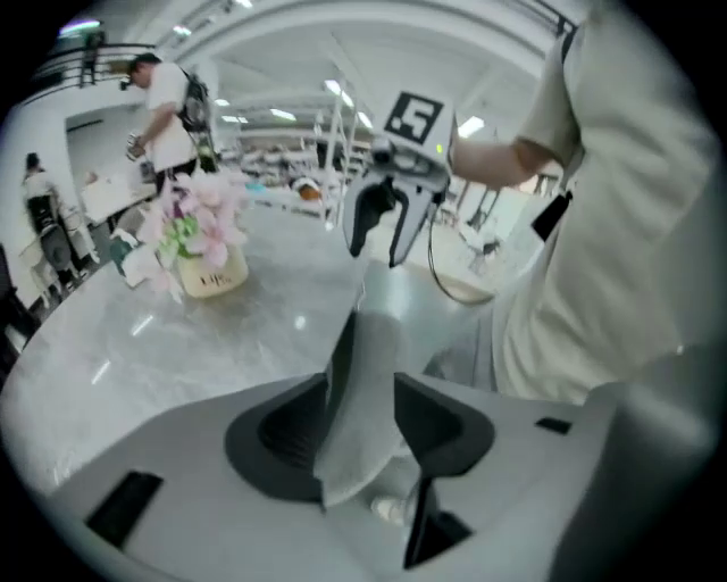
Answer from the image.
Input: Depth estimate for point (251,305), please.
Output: It's about 0.266m away.
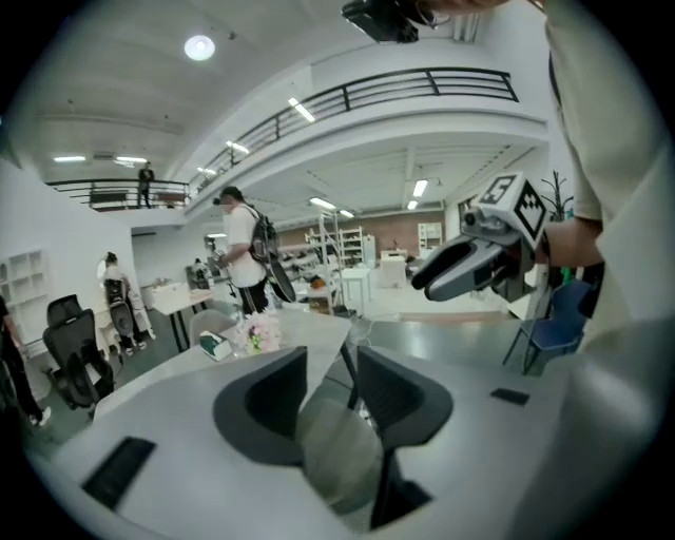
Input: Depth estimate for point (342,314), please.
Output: It's about 1.833m away.
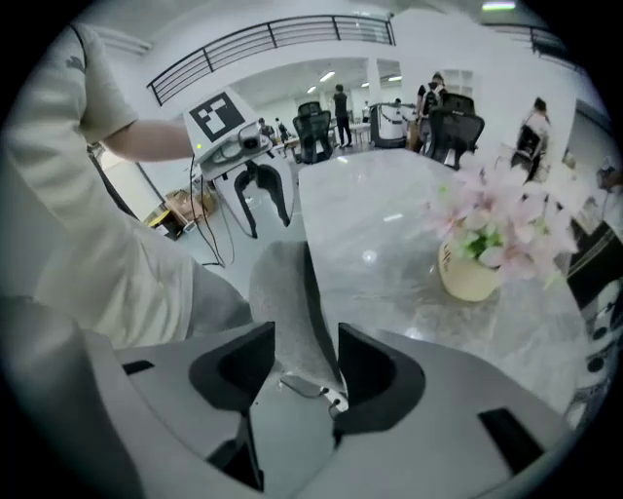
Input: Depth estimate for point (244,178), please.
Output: It's about 0.198m away.
